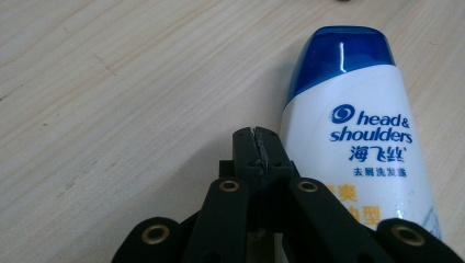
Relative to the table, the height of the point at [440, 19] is 0 inches.
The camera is 5 inches above the table.
